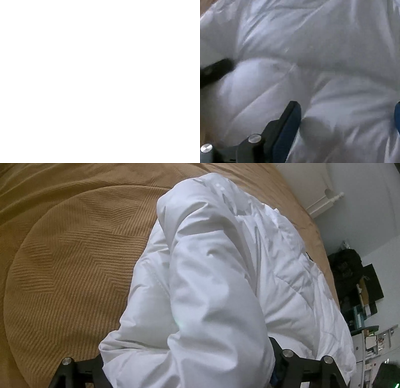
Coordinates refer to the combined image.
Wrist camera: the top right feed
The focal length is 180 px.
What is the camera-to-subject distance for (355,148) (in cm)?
12.2

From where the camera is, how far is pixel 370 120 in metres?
0.12

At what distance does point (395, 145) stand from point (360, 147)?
26mm

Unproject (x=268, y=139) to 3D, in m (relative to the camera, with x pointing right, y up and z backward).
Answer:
(-0.017, -0.030, -0.089)

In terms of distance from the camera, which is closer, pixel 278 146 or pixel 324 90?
pixel 278 146

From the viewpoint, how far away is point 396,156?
0.10 m

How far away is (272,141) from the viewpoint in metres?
0.09

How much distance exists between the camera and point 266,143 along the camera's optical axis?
0.09 m

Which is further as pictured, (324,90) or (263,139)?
(324,90)

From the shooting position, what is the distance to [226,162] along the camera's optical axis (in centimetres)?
8.1

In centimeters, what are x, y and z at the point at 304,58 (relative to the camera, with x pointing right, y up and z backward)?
(0.4, 2.1, -16.1)

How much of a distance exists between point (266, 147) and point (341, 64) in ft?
0.32

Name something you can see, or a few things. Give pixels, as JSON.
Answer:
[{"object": "white puffy jacket", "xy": [377, 6]}]

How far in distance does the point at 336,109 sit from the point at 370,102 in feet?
0.09

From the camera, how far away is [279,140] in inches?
3.58

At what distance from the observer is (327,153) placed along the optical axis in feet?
0.43
